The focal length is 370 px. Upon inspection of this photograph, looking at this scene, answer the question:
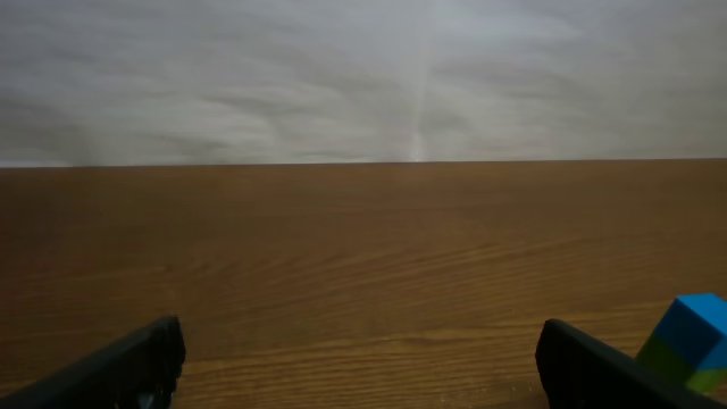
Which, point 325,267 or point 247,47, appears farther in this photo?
point 247,47

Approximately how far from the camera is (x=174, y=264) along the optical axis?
1.273 ft

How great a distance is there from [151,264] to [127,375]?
349 mm

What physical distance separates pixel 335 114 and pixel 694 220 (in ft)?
1.93

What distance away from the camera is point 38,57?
0.49 meters

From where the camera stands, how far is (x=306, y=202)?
0.53m

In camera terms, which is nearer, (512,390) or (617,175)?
(512,390)

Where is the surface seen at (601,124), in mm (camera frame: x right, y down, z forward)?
(493, -162, 730)

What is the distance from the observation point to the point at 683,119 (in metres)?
0.77

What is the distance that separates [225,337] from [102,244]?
210 millimetres

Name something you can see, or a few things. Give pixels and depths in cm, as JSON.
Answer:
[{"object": "blue cube", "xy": [691, 327], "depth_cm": 18.2}]

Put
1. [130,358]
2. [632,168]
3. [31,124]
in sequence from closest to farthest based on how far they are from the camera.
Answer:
1. [130,358]
2. [31,124]
3. [632,168]

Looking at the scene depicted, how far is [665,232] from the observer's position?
1.726ft

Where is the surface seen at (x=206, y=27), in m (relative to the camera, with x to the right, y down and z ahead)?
(-0.210, -0.250, 0.515)

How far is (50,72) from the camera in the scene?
50.2 centimetres

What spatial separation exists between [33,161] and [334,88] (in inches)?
18.65

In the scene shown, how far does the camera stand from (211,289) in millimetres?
361

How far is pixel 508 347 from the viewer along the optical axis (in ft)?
1.06
